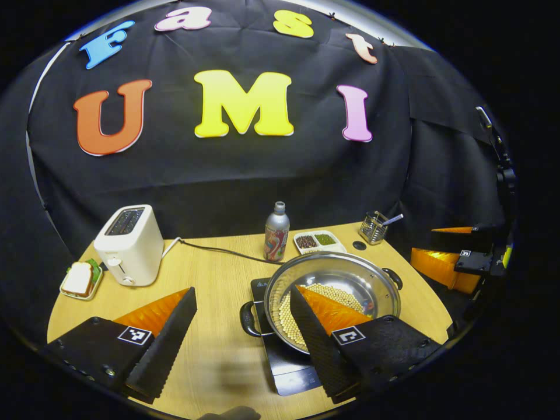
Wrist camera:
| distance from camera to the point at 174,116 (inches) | 16.6 |
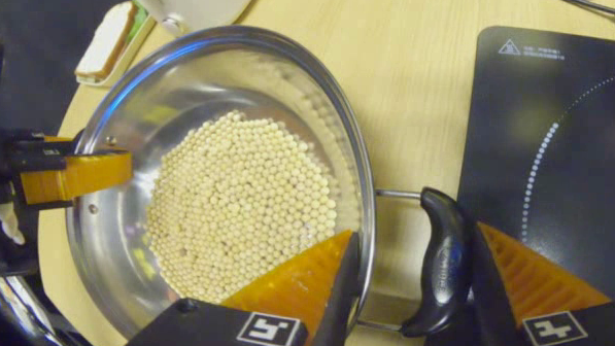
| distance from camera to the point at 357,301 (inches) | 5.1 |
